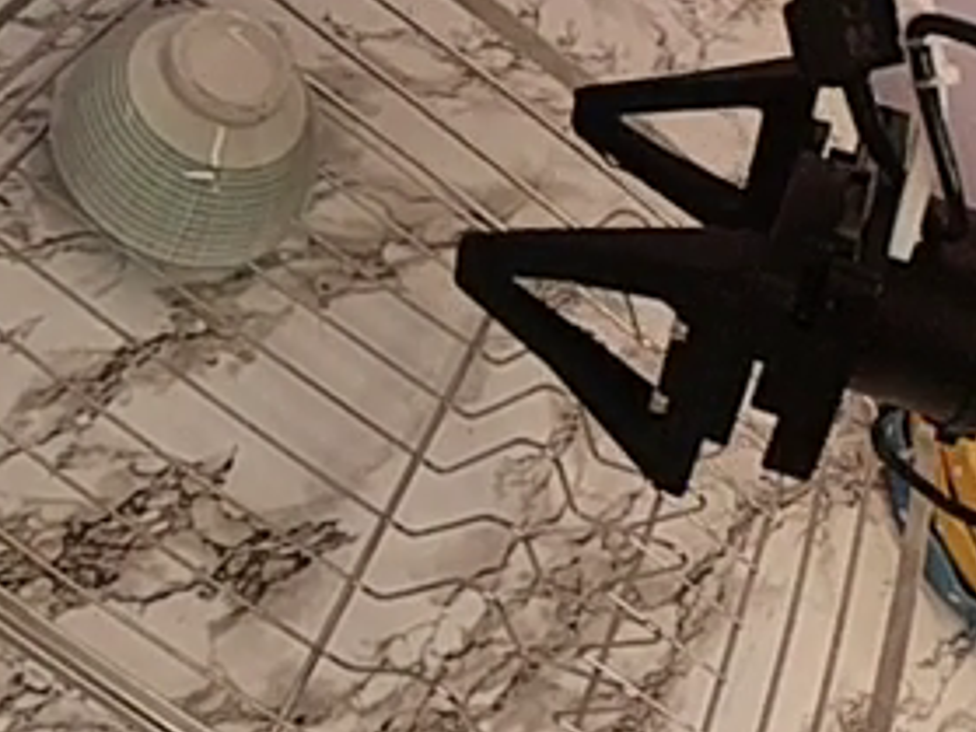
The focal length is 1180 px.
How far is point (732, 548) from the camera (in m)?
0.543
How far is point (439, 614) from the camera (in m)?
0.455
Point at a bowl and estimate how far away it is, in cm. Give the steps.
Location: (187, 113)
Edges: (50, 140), (313, 140)
Size in pixels = 313 - 50 = 263 px
Real size ~ 10.0 cm
Distance from the camera = focal length * real size / size in pixels = 1180 * 10.0 / 263 = 44.9 cm
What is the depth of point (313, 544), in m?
0.445
